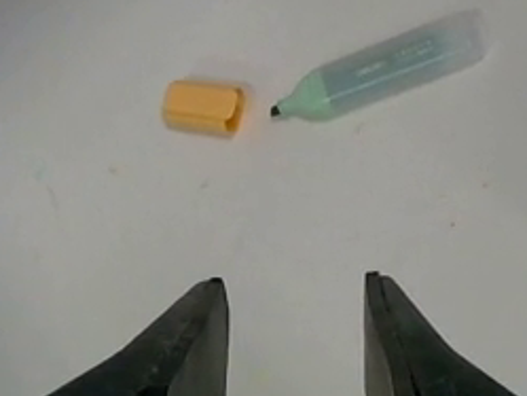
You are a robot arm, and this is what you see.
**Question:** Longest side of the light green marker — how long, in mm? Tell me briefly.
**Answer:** I'd put the light green marker at 102 mm.

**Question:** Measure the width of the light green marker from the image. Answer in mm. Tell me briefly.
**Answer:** About 24 mm.

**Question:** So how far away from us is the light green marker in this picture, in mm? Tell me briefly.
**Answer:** Depth: 365 mm.

